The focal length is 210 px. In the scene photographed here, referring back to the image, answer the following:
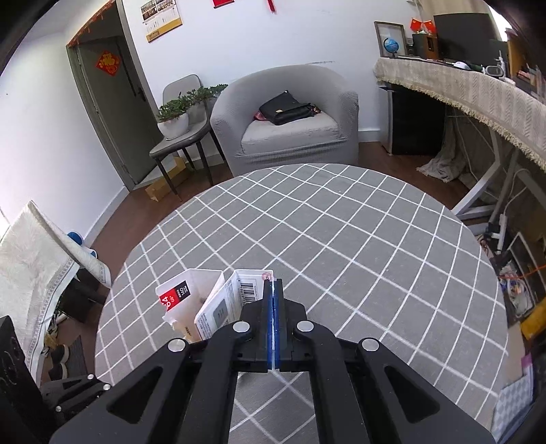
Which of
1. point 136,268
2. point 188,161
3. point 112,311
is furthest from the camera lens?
point 188,161

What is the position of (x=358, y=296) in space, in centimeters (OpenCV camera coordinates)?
(7.4, 5.8, 16.4)

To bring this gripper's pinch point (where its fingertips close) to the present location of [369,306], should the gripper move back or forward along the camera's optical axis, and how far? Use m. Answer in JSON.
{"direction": "forward", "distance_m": 0.026}

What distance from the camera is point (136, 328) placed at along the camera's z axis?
0.184 meters

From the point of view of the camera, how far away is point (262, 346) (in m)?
0.069

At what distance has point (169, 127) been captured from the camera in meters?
1.130

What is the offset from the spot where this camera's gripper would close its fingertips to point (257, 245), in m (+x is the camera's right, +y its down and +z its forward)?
(-0.017, -0.019, 0.105)

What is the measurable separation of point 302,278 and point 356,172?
19.3 centimetres

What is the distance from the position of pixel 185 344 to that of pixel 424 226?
24.5 centimetres

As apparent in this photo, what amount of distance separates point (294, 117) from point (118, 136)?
2014 millimetres

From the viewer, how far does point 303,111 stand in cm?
99.9

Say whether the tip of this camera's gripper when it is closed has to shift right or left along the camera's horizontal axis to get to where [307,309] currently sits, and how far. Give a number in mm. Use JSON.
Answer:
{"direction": "right", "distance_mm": 29}

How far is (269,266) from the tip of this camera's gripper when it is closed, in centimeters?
8.2

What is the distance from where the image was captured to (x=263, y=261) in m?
0.217

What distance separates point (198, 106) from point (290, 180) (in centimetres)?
133.0

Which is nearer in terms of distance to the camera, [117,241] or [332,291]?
[332,291]

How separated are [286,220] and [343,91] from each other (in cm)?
83.4

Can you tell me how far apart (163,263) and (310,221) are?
19.6 cm

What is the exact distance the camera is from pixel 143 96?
1.936 m

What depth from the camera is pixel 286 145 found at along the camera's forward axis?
0.939 meters

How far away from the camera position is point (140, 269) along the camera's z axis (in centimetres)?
25.0

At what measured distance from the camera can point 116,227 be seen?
1.478 m

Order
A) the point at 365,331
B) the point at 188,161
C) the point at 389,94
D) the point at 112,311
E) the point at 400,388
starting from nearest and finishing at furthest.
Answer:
1. the point at 400,388
2. the point at 365,331
3. the point at 112,311
4. the point at 389,94
5. the point at 188,161

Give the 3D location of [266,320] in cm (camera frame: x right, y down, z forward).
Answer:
(-0.3, 3.8, 8.2)

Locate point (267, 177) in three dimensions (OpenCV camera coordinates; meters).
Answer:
(-0.008, -0.084, 0.331)

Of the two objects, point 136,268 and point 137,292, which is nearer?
point 137,292

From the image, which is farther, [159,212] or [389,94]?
[159,212]
